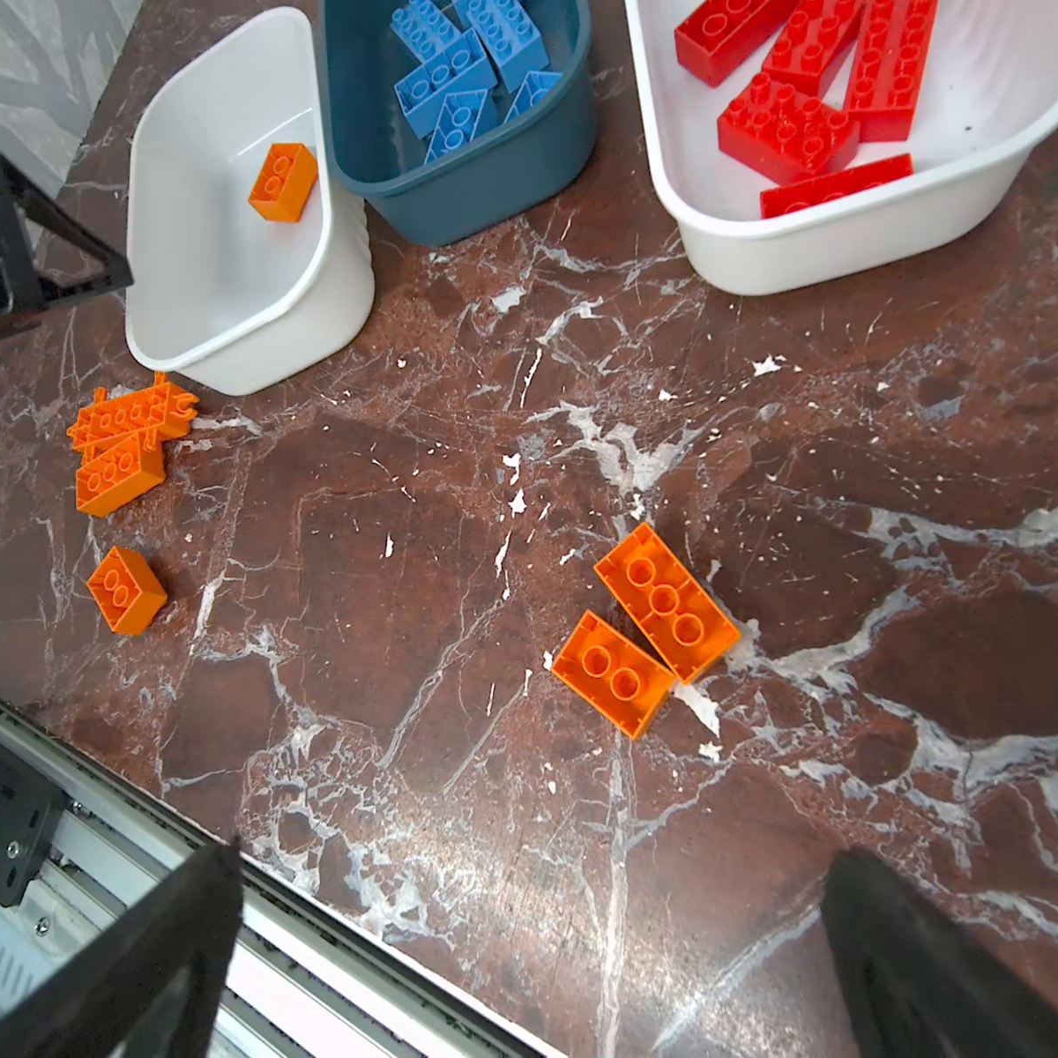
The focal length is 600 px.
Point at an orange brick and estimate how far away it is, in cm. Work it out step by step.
Position in the image: (672, 607)
Edges: (617, 547), (714, 660)
Apparent span = √((714 − 617)² + (660 − 547)²) = 149 px
Real span ≈ 6.4 cm
Distance from the camera = focal length × real span ÷ apparent span = 600 × 6.4 ÷ 149 = 25.8 cm
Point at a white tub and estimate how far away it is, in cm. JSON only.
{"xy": [1018, 53], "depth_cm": 25.9}
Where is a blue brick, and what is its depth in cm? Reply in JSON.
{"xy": [460, 71], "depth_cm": 39.8}
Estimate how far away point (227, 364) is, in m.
0.376
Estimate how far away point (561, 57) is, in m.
0.392
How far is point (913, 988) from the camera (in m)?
0.073
